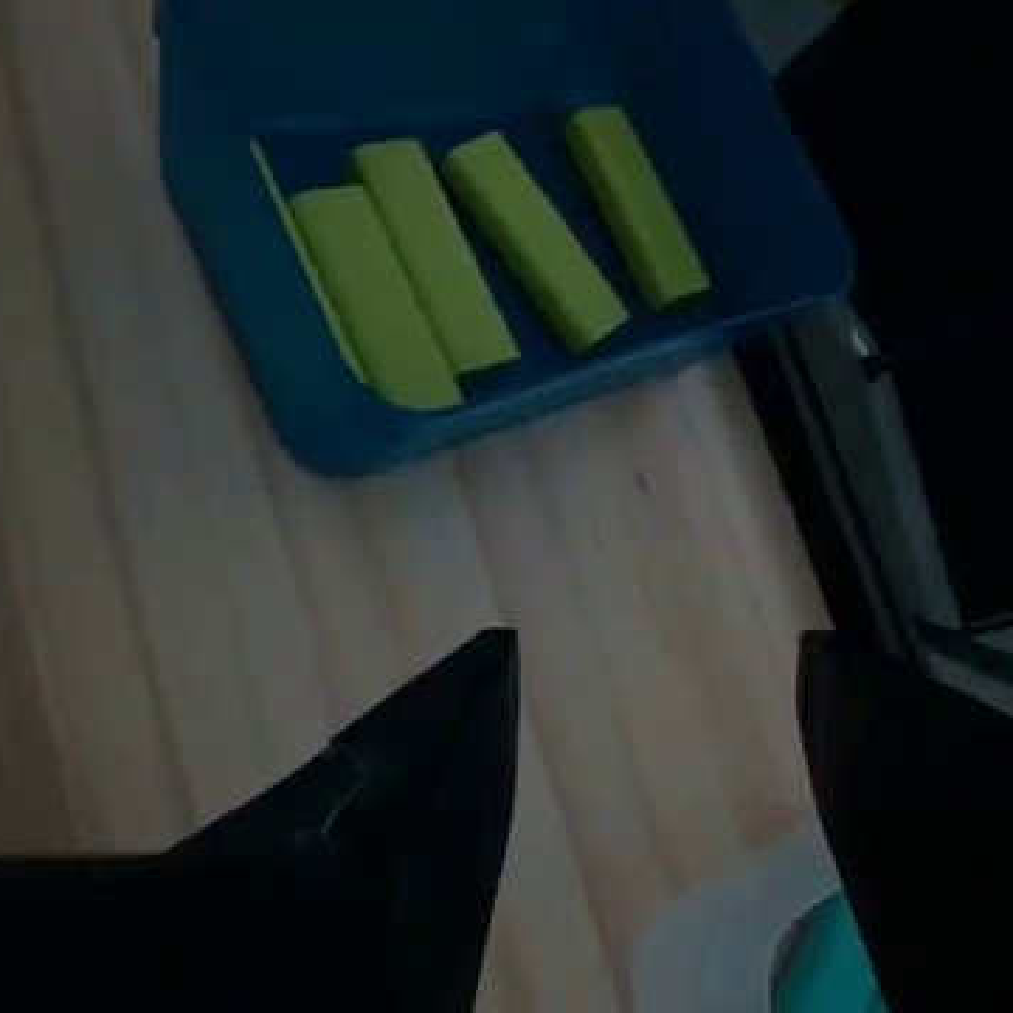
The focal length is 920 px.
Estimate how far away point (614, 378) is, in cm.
27.1
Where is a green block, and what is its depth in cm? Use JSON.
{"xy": [400, 181], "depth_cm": 27.3}
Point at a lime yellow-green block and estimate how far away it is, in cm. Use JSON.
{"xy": [493, 184], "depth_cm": 29.2}
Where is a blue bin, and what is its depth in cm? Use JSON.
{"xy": [319, 74], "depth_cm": 25.2}
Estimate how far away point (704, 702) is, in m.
0.296
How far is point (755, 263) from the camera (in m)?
0.315
